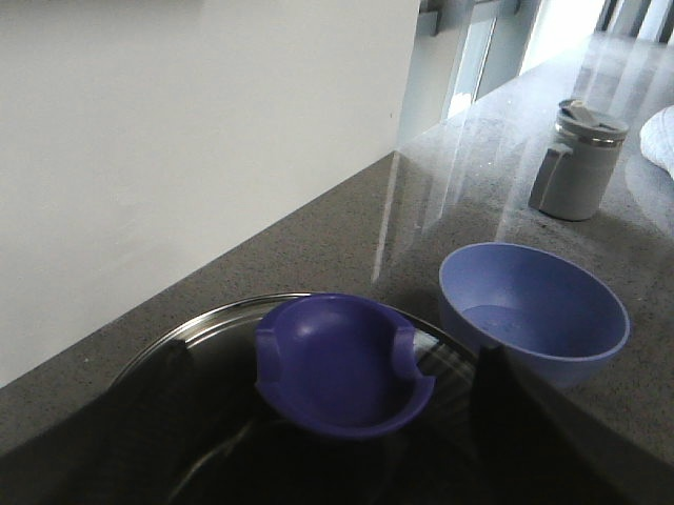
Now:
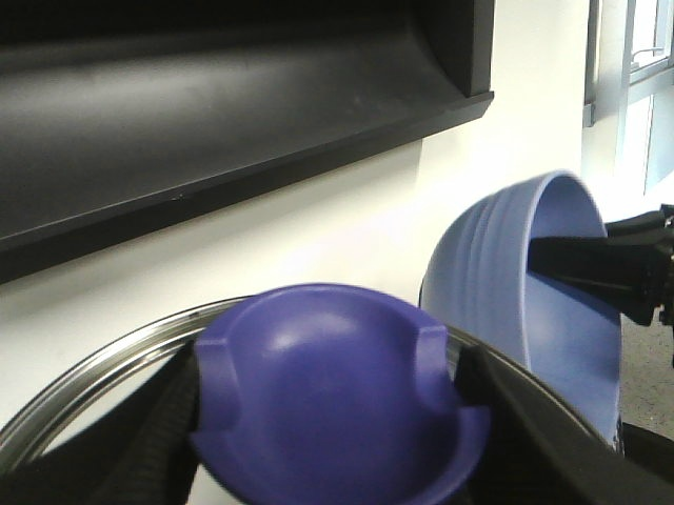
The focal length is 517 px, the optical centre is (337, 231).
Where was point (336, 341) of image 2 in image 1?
moved
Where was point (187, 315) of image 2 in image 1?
moved
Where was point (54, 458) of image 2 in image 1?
on the gripper
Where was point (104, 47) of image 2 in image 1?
out of view
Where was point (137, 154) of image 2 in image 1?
out of view
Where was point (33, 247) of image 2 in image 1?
out of view
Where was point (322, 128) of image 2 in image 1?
out of view
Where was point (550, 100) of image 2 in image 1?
out of view
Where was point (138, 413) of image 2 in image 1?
on the gripper
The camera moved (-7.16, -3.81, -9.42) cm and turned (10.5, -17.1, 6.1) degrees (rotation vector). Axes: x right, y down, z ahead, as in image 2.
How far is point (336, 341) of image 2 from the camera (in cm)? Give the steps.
In image 1: it moved, so can't triangulate
Estimated depth ≈ 11.1 cm
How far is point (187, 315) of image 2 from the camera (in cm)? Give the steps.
In image 1: it moved, so can't triangulate
Estimated depth ≈ 15.4 cm
